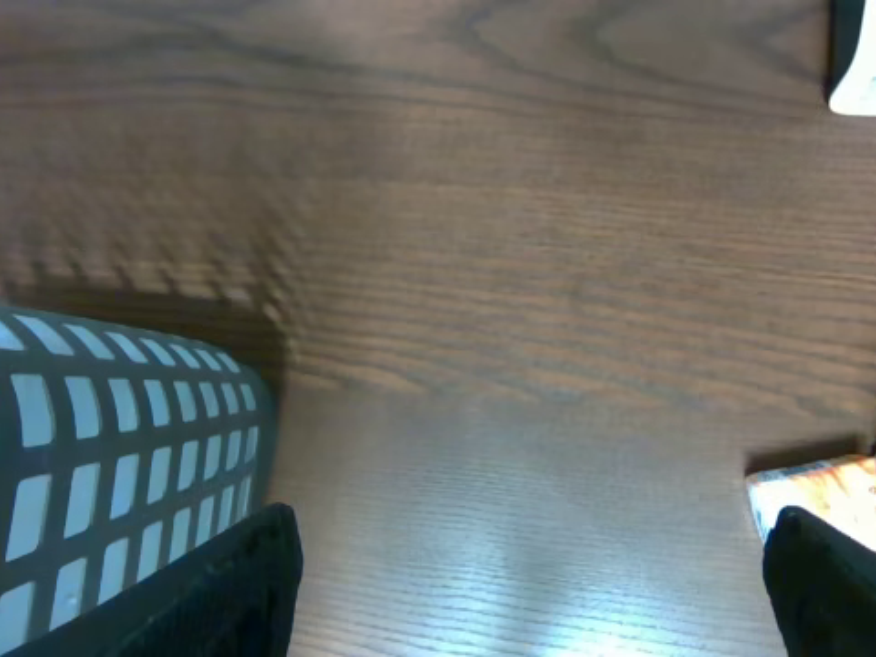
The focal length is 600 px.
The gripper tips — how far from the perforated grey basket seen at (108, 435)? Reply in plain English. -> Estimated at 20.7 cm.
